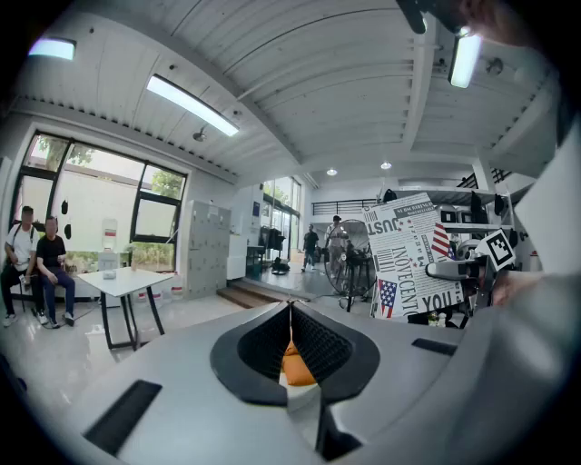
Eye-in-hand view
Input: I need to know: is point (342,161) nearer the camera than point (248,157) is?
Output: Yes.
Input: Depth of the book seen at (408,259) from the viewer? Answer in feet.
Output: Roughly 0.7 feet.
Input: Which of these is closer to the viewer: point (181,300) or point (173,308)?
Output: Point (173,308).
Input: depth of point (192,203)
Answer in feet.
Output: Roughly 7.4 feet.
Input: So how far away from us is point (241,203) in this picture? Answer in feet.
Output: Roughly 12.7 feet.
